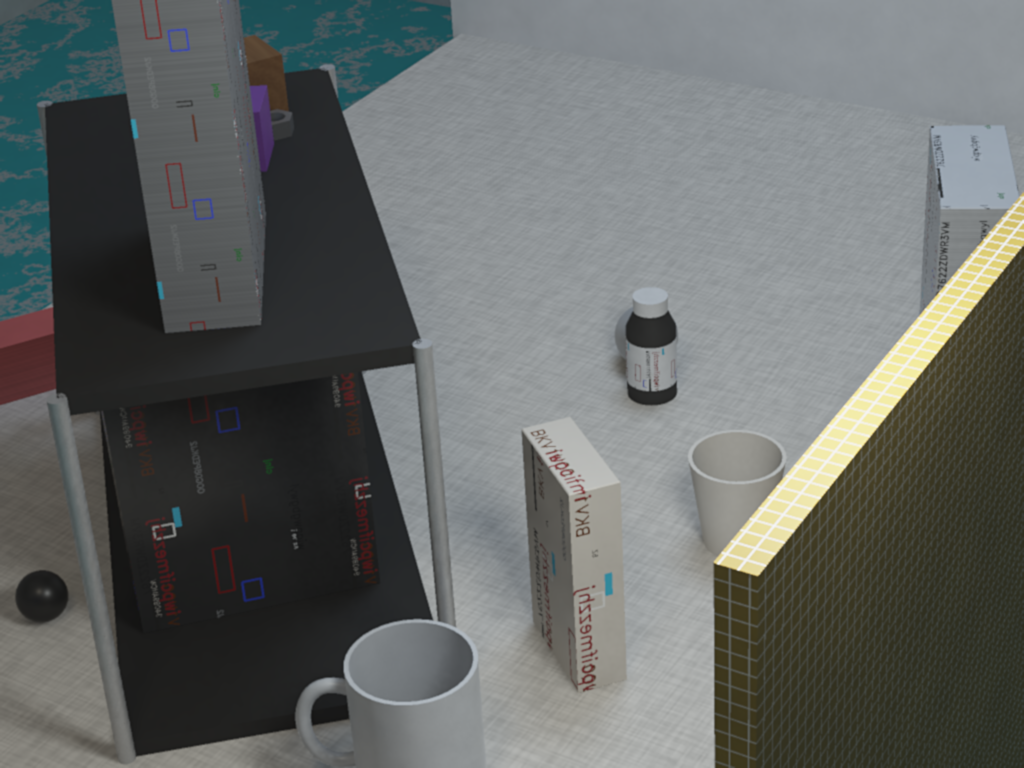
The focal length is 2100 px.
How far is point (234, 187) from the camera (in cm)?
131.5
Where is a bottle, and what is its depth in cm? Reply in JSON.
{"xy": [651, 349], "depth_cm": 178.2}
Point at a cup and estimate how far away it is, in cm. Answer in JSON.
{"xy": [732, 481], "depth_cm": 164.2}
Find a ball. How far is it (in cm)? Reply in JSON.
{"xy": [41, 596], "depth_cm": 157.0}
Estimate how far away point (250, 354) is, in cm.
133.7
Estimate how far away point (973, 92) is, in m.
2.24
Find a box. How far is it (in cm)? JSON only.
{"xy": [575, 553], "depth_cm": 142.6}
